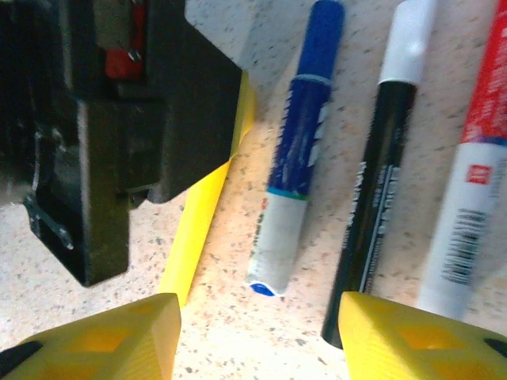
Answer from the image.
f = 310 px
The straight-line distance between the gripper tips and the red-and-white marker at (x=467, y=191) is 3.2 inches.
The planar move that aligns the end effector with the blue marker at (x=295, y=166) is 0.6 inches to the right and 1.0 inches up.
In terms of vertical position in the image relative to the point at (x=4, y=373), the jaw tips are further up.
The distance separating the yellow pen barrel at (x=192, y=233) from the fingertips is 3.0 inches.
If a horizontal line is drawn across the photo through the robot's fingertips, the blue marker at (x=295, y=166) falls above it.
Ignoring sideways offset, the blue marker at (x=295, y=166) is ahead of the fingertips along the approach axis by 2.1 inches.
